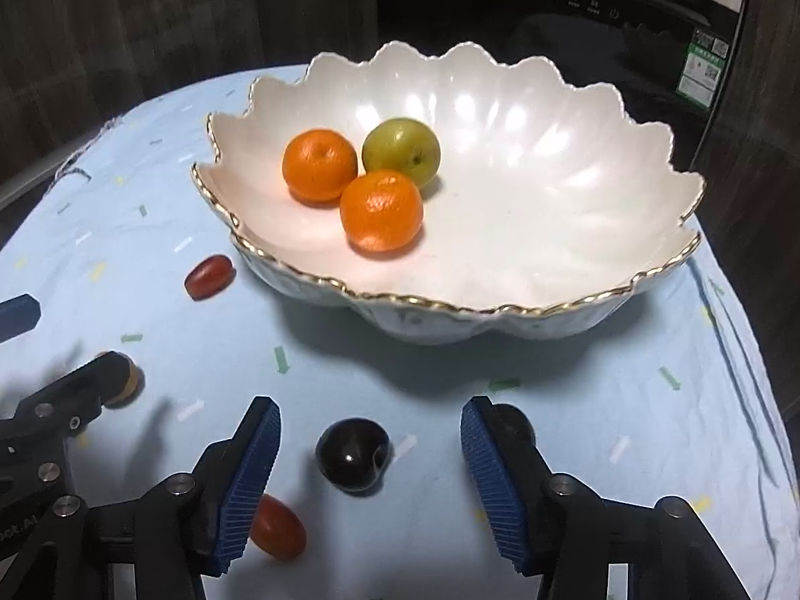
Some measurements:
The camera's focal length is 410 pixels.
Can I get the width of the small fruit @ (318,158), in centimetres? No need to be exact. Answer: 5 centimetres
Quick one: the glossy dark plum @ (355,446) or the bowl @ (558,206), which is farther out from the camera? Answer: the bowl
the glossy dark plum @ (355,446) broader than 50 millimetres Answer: no
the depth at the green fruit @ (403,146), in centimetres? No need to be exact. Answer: 22 centimetres
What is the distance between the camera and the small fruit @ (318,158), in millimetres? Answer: 227 millimetres
